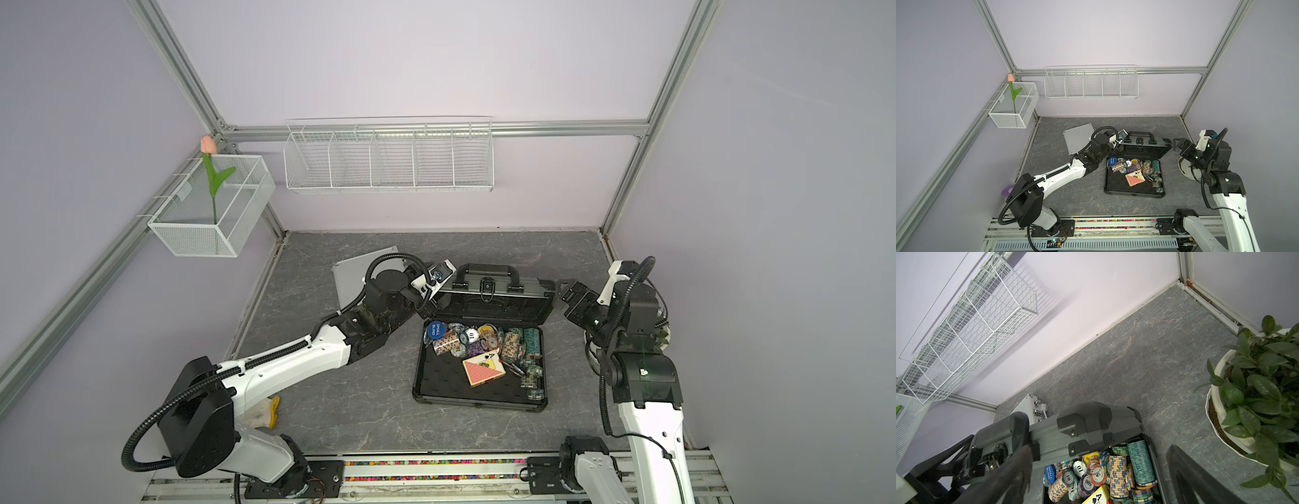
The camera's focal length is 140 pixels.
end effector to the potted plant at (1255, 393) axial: 7.4 cm
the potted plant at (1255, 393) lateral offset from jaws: 17.9 cm right
